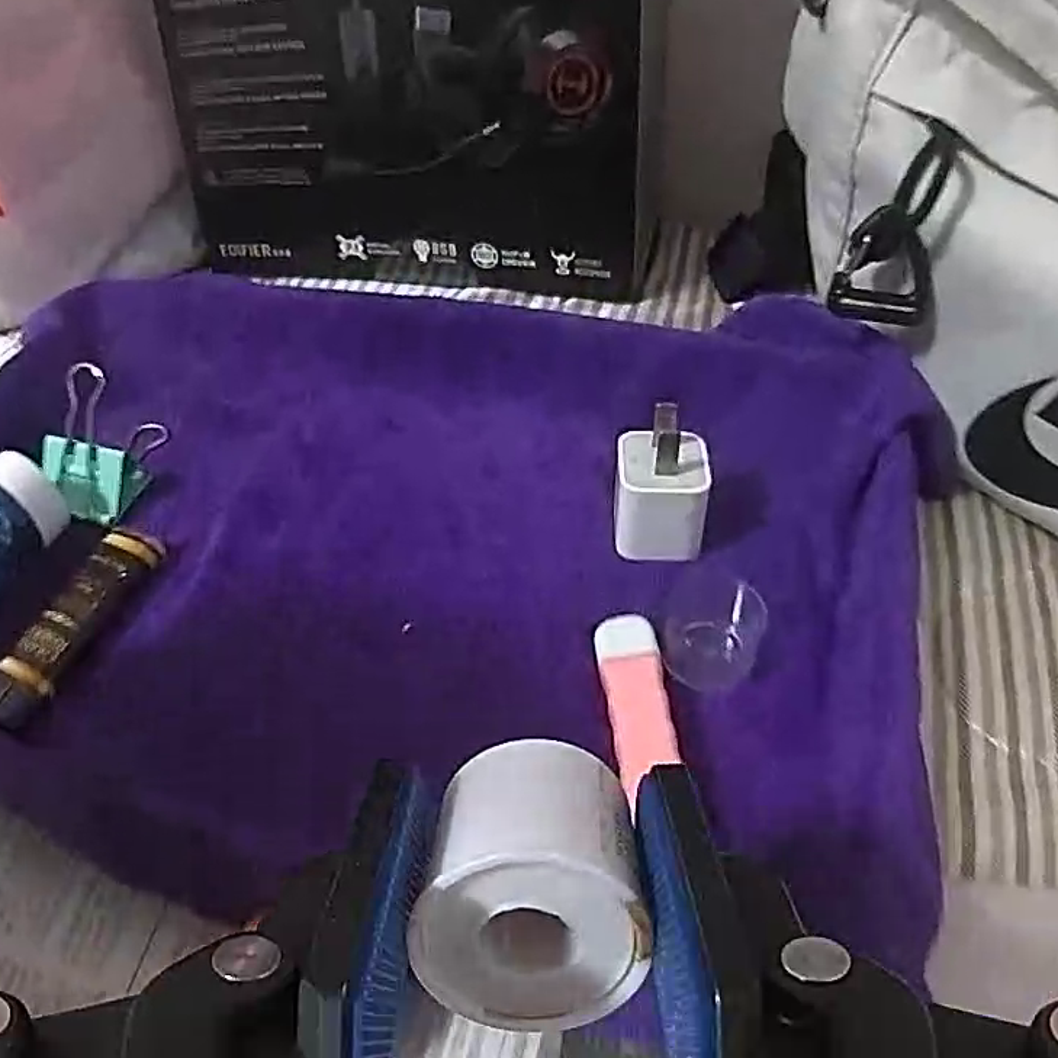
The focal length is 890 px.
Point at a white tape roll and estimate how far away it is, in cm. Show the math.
Pixel: (531, 904)
Opposite edges: (424, 886), (639, 886)
Span in pixels = 639 - 424 = 215 px
Actual span ~ 2.5 cm
Distance = focal length * actual span / span in pixels = 890 * 2.5 / 215 = 10.3 cm
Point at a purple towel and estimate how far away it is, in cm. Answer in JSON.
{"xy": [398, 505], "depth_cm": 28.6}
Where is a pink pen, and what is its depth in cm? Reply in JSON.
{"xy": [640, 716], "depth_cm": 21.5}
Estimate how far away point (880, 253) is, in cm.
24.2
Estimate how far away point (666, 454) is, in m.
0.25
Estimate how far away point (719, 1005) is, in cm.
7.0
